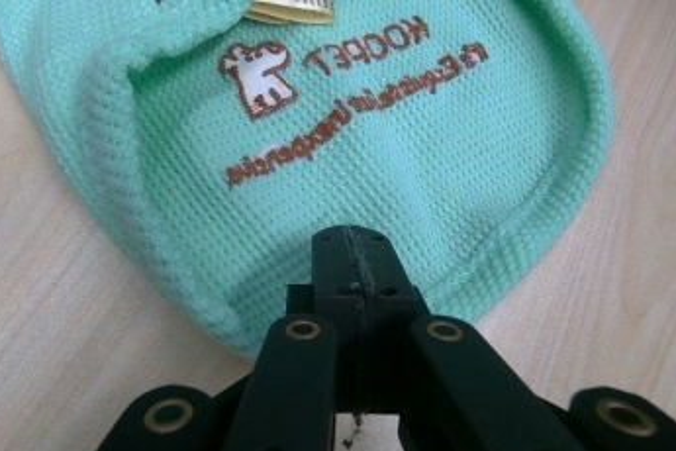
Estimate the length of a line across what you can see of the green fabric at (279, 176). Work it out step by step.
Real span ~ 15.1 cm
Edge pixels: (69, 176), (594, 176)
Span in pixels = 594 - 69 = 525 px
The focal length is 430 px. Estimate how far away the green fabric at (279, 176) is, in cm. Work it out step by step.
Depth = focal length * real span / span in pixels = 430 * 15.1 / 525 = 12.4 cm
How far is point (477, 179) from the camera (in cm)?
12.7
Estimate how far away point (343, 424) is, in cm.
9.6
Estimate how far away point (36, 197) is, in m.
0.106
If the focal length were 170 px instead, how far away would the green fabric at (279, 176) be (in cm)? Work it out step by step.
Depth = focal length * real span / span in pixels = 170 * 15.1 / 525 = 4.9 cm
